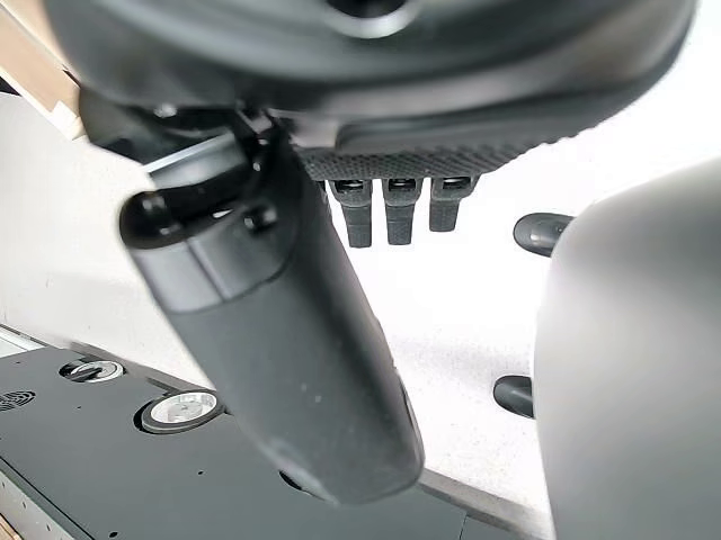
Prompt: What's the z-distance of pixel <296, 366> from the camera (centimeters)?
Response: 6.8 centimeters or so.

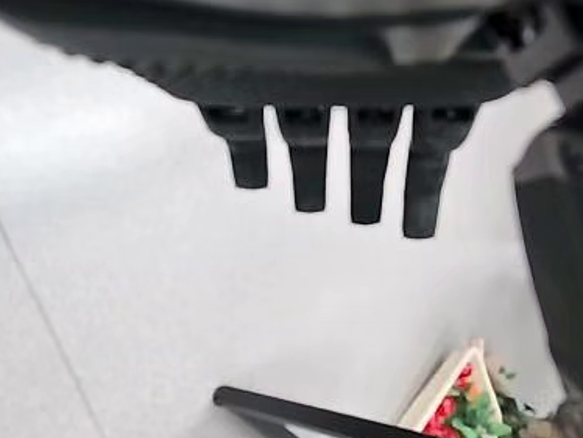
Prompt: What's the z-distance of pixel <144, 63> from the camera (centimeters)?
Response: 6.8 centimeters or so.

